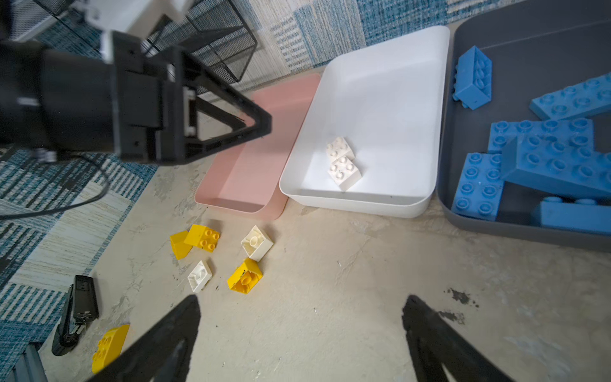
To withdraw sideways from the yellow lego near <247, 275>, should the gripper move to the left or to the right?
A) left
B) right
B)
To get to the yellow lego near <247, 275>, must the small white square brick near <344, 173> move right or left in the picture?
A) left
B) right
A)
In the camera view, which way is the small white square brick near <344, 173> from the yellow brick near <202, 237>: left or right?
A) right
B) left
A)
Regarding the picture, is the yellow brick near <202, 237> down or up from the small white square brick near <344, 173>?
A) down
B) up
A)
Determine whether the small white square brick near <344, 173> is down or up from the yellow lego near <247, 275> in the image.
A) down
B) up
B)
